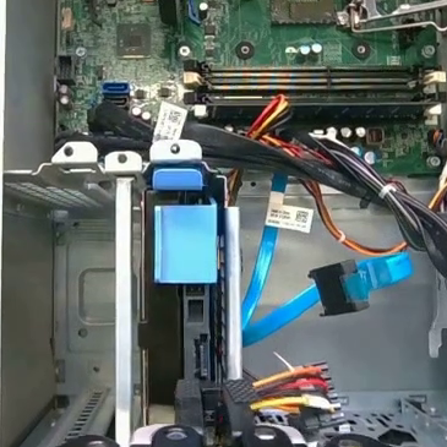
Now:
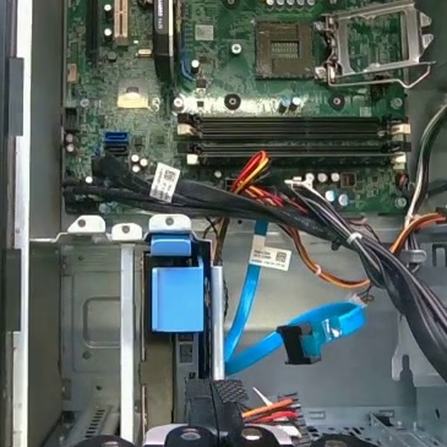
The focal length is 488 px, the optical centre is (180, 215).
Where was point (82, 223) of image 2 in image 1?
[69, 151]
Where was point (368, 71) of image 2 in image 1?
[397, 14]
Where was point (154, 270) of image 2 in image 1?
[157, 208]
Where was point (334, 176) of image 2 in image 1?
[360, 131]
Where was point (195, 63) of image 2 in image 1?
[203, 5]
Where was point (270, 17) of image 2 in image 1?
out of view
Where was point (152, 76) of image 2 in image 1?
[156, 23]
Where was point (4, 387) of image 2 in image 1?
out of view
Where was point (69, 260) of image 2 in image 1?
[63, 227]
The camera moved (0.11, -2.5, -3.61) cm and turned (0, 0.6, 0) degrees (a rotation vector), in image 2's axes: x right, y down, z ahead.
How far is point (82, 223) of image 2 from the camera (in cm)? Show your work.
In image 1: (69, 151)
Lens distortion: small
Without the rotation = (69, 151) rotated by (0, -0.6, 0) degrees = (64, 151)
Disparity in y = 151 − 223 = -72 px
Pixels from centre = 151 − 215 = -64 px
Depth = (focal length × move down − pixels from centre × move ahead) / disparity = (488 × (-2.5) − (-64) × (-3.61)) / (-72) = (-1220 − 231.04) / (-72) = -1451.04 / (-72) = 20.2 cm
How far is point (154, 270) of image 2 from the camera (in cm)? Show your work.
In image 1: (157, 208)
Lens distortion: small
Without the rotation = (157, 208) rotated by (0, -0.6, 0) degrees = (152, 208)
Disparity in y = 208 − 270 = -62 px
Pixels from centre = 208 − 215 = -7 px
Depth = (focal length × move down − pixels from centre × move ahead) / disparity = (488 × (-2.5) − (-7) × (-3.61)) / (-62) = (-1220 − 25.27) / (-62) = -1245.27 / (-62) = 20.1 cm
